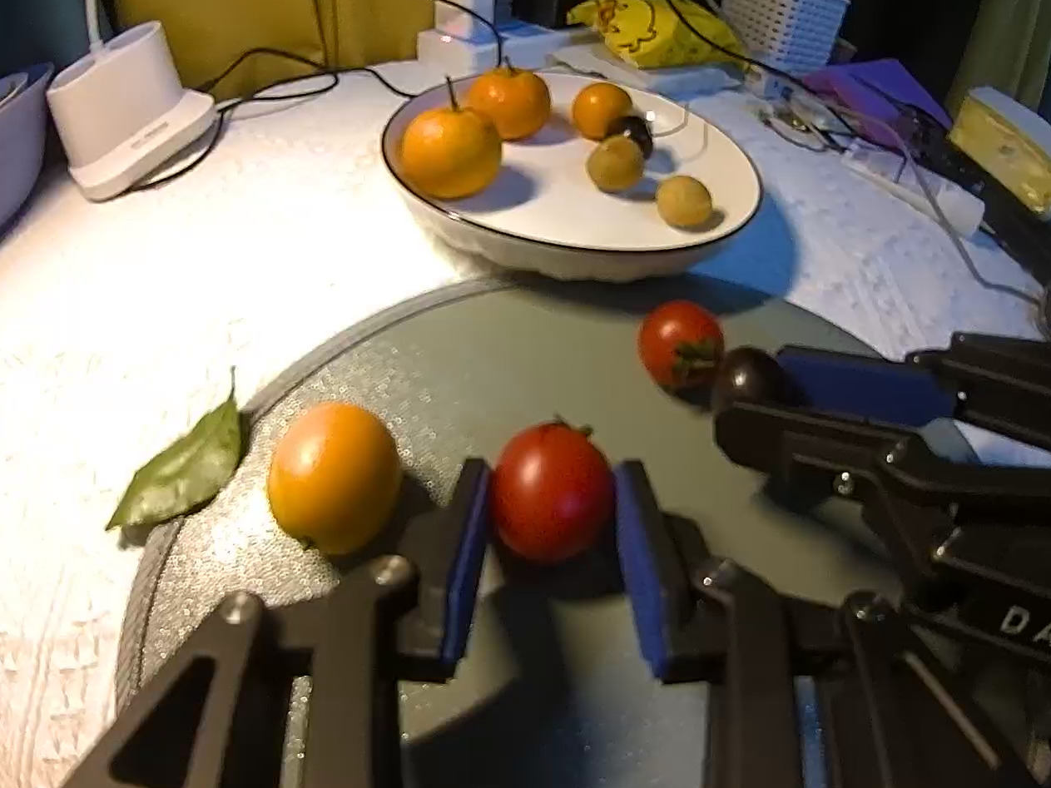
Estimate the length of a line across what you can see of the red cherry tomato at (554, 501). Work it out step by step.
True size ≈ 3.2 cm
Edges: (528, 429), (573, 555)
Apparent size = sqrt((573 - 528)^2 + (555 - 429)^2) = 134 px
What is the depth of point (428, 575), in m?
0.079
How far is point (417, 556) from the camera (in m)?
0.084
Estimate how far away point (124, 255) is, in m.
0.177
